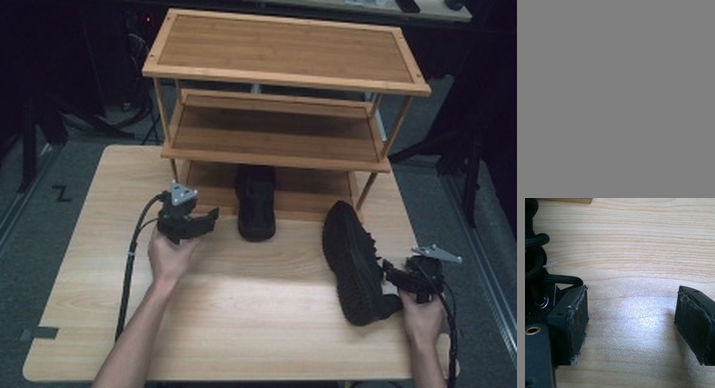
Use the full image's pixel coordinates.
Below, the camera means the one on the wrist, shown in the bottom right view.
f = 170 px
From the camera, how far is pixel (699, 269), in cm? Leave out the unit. 13.0
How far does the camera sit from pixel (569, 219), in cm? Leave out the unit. 15.6
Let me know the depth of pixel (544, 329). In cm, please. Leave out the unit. 6.5
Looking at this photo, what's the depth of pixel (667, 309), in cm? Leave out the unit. 11.6
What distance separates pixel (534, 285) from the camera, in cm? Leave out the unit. 10.4
